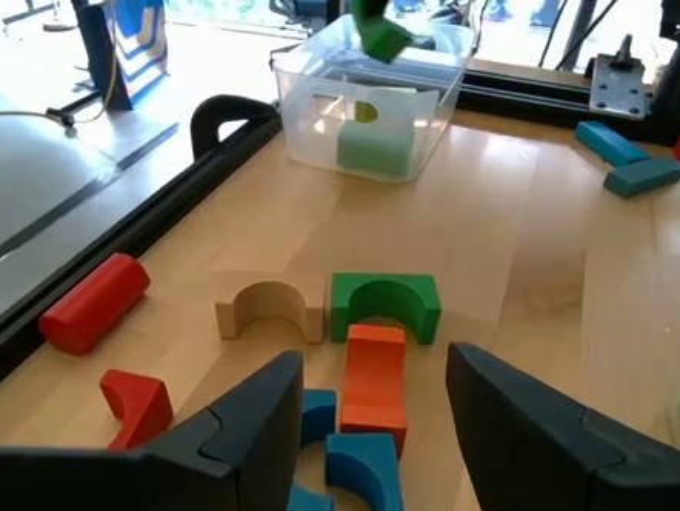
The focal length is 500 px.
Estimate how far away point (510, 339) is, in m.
0.298
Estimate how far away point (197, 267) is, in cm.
34.5
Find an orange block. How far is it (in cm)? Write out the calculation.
Position in the image: (374, 414)
Endpoints: (343, 390), (402, 390)
Size in pixels = 402 - 343 = 59 px
True size: about 2.9 cm
Depth = focal length * true size / size in pixels = 500 * 2.9 / 59 = 24.6 cm
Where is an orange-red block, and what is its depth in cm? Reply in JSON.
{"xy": [134, 393], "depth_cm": 23.3}
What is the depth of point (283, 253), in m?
0.356
